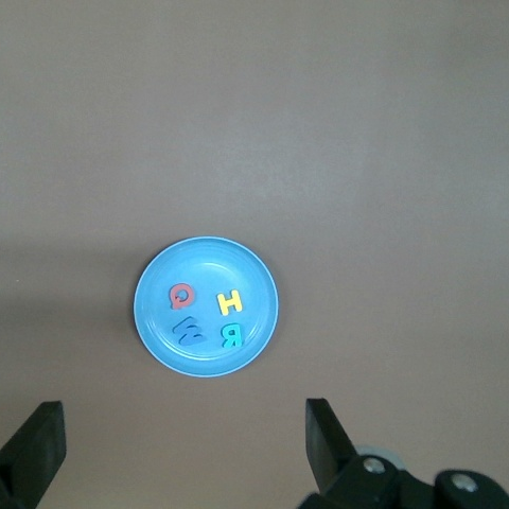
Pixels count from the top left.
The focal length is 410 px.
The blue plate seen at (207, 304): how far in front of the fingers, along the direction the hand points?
Approximately 408 mm.
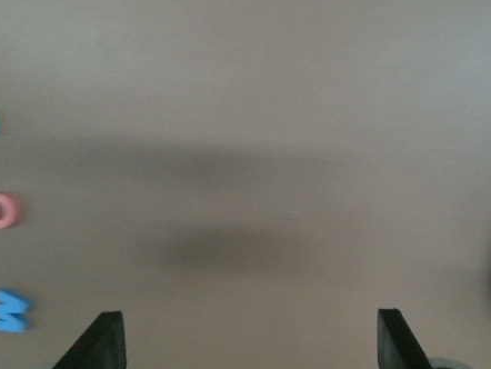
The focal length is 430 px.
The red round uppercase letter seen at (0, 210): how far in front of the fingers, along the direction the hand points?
Approximately 219 mm.
